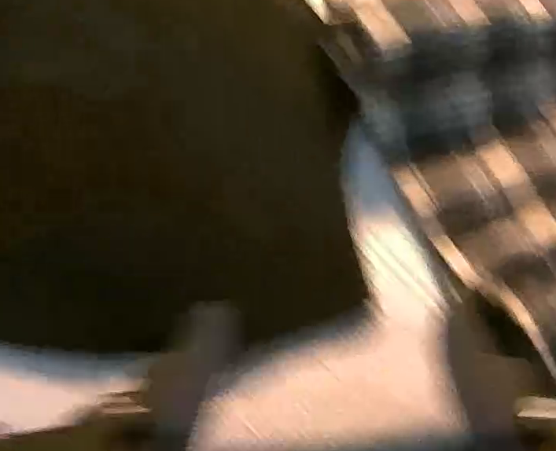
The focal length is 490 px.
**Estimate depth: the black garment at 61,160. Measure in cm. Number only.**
18.8

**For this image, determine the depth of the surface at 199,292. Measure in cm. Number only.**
18.2

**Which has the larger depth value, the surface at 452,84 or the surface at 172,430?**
surface at 452,84

